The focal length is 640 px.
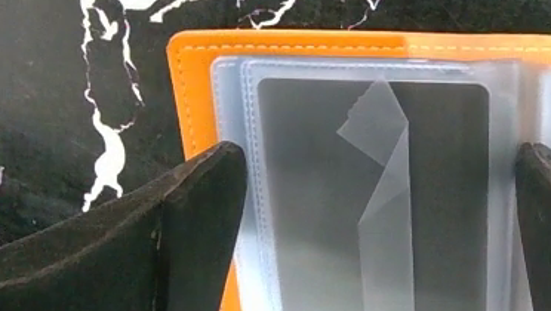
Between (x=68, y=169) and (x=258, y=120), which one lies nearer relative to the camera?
(x=258, y=120)

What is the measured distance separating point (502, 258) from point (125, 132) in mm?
107

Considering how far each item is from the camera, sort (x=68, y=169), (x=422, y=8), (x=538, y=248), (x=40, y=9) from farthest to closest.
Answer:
(x=68, y=169) > (x=40, y=9) > (x=422, y=8) > (x=538, y=248)

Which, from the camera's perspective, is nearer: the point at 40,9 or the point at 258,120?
the point at 258,120

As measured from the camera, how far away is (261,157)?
16.3 centimetres

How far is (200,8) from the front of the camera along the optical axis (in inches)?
6.41

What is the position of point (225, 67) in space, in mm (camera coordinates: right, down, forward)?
(-11, -21, 158)

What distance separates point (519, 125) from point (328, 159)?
0.151 ft

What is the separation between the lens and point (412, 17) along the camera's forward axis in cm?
14.3

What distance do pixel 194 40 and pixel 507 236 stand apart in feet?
0.30

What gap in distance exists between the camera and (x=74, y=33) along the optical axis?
0.18m

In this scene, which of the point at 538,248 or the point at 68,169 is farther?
the point at 68,169

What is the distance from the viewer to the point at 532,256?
12.3 cm

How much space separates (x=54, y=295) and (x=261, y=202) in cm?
9.4

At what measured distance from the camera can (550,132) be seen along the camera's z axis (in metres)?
0.14

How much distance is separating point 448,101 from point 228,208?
53mm

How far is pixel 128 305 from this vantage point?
0.10 metres

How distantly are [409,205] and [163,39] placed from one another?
75mm

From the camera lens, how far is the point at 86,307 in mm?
84

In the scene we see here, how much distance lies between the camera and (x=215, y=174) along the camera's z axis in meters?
0.13

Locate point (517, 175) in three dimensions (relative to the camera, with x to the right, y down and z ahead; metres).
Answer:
(0.053, 0.005, 0.136)

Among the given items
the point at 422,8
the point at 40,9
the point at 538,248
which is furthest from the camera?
the point at 40,9

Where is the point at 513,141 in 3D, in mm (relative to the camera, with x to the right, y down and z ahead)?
(54, -3, 140)
